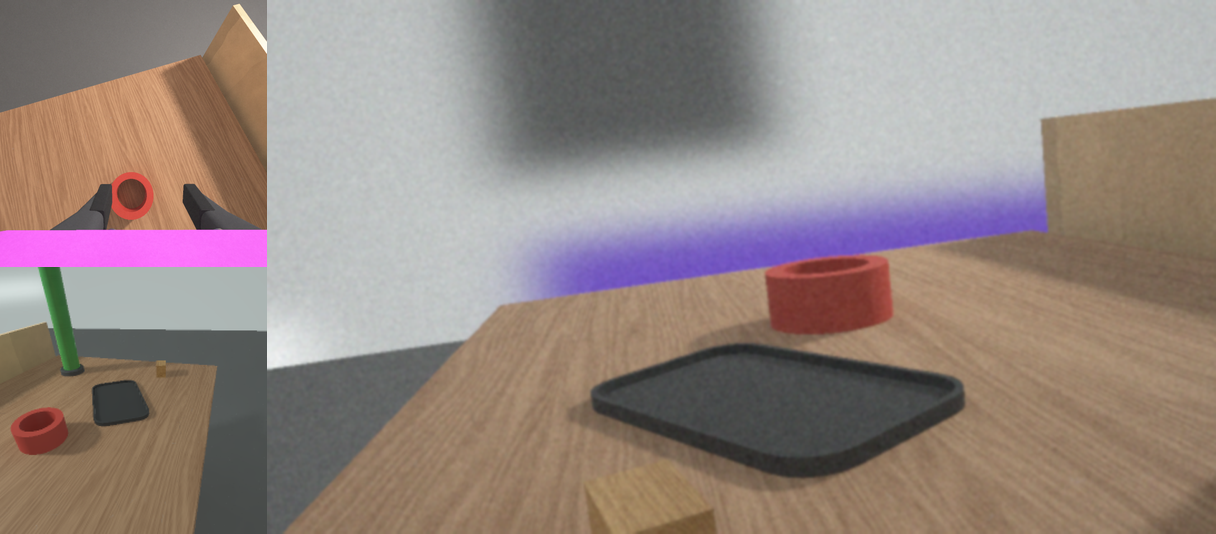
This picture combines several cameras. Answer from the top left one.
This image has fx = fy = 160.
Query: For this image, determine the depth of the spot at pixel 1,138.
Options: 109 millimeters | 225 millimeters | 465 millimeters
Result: 465 millimeters
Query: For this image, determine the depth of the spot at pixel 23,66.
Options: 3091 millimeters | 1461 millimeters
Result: 1461 millimeters
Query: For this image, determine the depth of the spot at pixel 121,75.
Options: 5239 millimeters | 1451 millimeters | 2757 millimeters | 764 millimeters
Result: 1451 millimeters
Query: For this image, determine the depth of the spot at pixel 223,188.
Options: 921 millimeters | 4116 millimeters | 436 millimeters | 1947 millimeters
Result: 436 millimeters
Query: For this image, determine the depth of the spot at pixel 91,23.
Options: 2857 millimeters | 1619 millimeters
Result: 1619 millimeters
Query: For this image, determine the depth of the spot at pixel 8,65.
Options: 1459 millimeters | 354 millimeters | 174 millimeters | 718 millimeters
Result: 1459 millimeters
